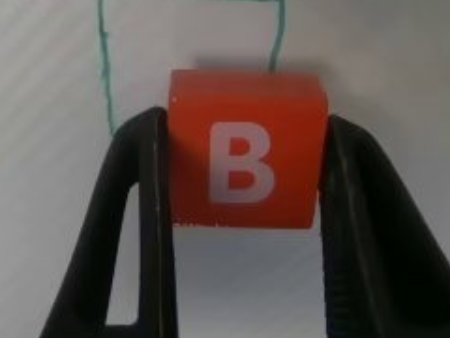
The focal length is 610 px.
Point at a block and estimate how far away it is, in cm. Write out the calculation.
Position in the image: (246, 115)
Edges: (245, 227), (249, 71)
Apparent span = sqrt((249 - 245)^2 + (227 - 71)^2) = 156 px
Actual span: about 3.2 cm
Distance = focal length * actual span / apparent span = 610 * 3.2 / 156 = 12.5 cm
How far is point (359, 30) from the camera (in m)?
0.134
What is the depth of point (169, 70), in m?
0.139
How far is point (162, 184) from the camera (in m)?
0.106
